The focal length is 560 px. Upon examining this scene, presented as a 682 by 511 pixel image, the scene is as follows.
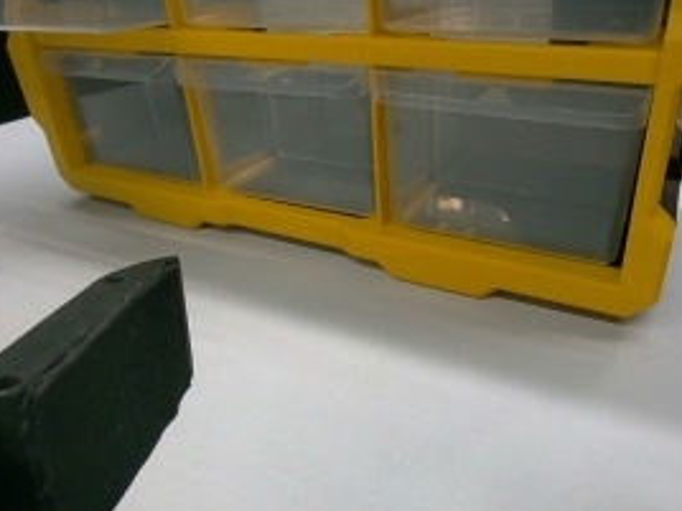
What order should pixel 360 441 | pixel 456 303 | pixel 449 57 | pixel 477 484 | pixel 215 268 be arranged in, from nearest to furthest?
1. pixel 477 484
2. pixel 360 441
3. pixel 449 57
4. pixel 456 303
5. pixel 215 268

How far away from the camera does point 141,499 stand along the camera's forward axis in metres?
0.190

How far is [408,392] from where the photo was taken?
0.218 metres

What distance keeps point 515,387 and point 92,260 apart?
0.249 meters

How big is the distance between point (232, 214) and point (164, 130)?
0.071 m

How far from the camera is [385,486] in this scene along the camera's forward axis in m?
0.182

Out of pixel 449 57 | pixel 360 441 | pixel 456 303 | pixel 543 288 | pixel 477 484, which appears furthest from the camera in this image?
pixel 456 303

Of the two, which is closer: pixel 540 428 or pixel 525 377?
pixel 540 428

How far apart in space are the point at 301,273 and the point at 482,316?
101 millimetres

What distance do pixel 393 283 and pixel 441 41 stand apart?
4.78 inches

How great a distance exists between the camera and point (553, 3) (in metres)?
0.201

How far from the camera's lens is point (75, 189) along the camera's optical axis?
1.345ft

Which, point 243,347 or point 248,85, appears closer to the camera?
point 243,347

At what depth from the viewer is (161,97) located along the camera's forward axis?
0.338 m

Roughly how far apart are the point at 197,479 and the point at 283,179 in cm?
17.5

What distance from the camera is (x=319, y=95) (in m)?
0.264

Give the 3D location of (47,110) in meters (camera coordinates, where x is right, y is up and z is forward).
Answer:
(-0.193, 0.097, 0.385)

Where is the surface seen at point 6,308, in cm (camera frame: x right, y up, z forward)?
(-16.9, -2.7, 29.9)

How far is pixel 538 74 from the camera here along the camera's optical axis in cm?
20.9

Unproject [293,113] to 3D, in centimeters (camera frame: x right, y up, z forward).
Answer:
(-2.4, 7.5, 29.5)

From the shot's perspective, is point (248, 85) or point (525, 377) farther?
point (248, 85)

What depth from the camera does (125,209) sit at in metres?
0.398

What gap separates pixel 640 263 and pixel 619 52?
8.5 centimetres
